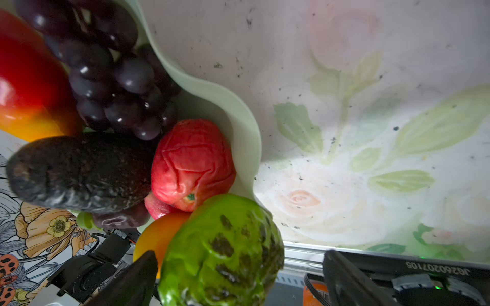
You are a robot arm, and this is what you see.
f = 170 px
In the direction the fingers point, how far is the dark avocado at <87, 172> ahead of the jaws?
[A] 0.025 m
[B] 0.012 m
A

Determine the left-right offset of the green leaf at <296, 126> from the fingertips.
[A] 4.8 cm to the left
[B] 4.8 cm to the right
B

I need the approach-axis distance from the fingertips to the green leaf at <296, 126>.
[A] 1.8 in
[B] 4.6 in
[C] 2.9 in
C

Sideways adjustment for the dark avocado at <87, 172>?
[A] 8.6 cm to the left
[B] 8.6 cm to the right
A

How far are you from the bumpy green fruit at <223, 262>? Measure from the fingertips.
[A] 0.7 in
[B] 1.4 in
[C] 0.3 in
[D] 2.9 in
A

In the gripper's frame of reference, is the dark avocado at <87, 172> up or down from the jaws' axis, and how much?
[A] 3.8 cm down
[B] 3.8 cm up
B

